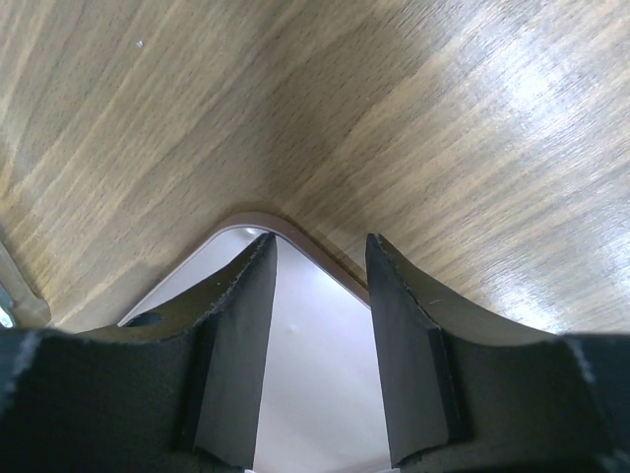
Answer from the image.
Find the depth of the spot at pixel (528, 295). about 149 mm
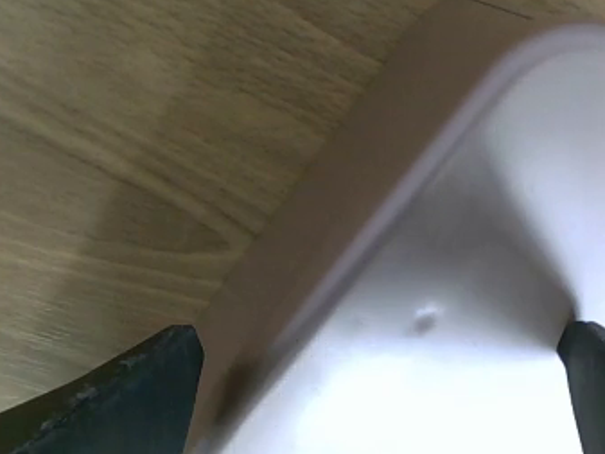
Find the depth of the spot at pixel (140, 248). about 197 mm
